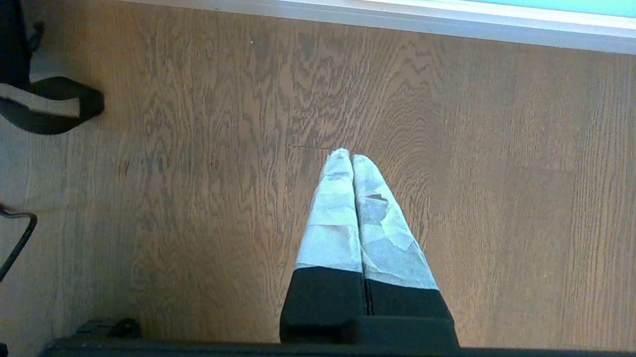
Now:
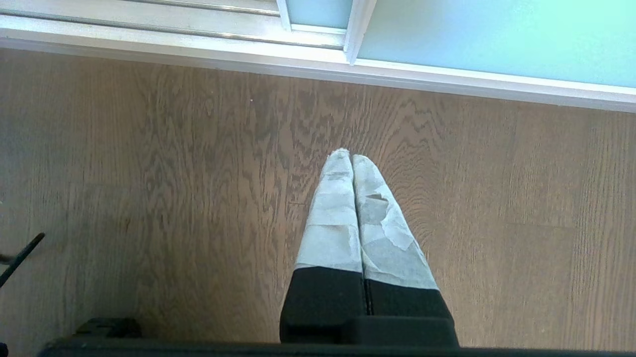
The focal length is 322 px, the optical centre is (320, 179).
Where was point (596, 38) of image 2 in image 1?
out of view
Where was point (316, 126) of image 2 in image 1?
[316, 68]
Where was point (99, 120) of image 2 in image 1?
[98, 62]
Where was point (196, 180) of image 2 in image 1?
[196, 122]
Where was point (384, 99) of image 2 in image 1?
[385, 41]
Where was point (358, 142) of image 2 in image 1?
[359, 84]
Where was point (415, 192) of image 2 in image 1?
[415, 134]
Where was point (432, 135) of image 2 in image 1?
[433, 77]
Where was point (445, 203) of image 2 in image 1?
[446, 145]
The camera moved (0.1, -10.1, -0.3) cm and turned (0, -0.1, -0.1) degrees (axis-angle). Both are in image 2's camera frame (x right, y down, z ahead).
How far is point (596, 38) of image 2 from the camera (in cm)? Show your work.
In image 1: out of view, so can't triangulate
Depth by eye: about 34.4 cm
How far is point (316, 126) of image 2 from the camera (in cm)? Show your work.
In image 1: (316, 68)
Lens distortion: small
Corrected for the turn = (316, 68) rotated by (0, 0.1, 0.1) degrees = (317, 68)
Shift in y = 68 - 126 = -58 px
Pixels from centre = 68 - 179 = -111 px
Depth = (focal length * move down - pixels from centre * move ahead) / shift = (322 * (-10.1) - (-111) * (-0.3)) / (-58) = (-3252.2 - 33.3) / (-58) = -3285.5 / (-58) = 56.6 cm
